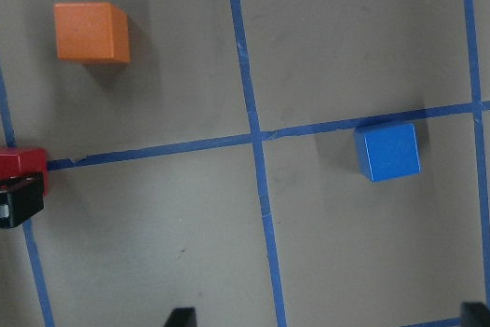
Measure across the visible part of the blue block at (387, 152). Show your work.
Real size ≈ 5.2 cm
Edge pixels: (383, 124), (391, 178)
Size in pixels = √((391 - 383)² + (178 - 124)²) = 55 px
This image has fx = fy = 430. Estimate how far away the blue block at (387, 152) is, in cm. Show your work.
Depth = focal length · real size / size in pixels = 430 · 5.2 / 55 = 40.7 cm
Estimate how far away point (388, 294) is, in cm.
47.9
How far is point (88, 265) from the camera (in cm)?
45.3
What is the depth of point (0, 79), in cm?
42.5
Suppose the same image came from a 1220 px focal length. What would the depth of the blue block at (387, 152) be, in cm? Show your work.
Depth = focal length · real size / size in pixels = 1220 · 5.2 / 55 = 115.3 cm
